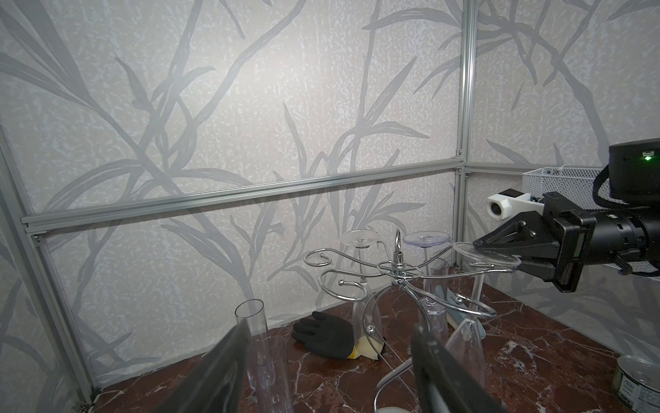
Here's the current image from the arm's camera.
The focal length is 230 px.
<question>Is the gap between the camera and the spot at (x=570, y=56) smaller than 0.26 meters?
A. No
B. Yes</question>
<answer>A</answer>
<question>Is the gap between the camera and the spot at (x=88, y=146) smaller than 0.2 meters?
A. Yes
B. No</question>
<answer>B</answer>
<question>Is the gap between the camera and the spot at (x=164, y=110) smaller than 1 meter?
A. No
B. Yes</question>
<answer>B</answer>
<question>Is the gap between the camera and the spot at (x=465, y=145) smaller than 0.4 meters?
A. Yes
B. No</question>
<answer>B</answer>
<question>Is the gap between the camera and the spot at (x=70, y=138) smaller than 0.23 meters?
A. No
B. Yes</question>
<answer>A</answer>
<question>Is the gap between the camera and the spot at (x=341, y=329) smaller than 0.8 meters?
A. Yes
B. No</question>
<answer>A</answer>
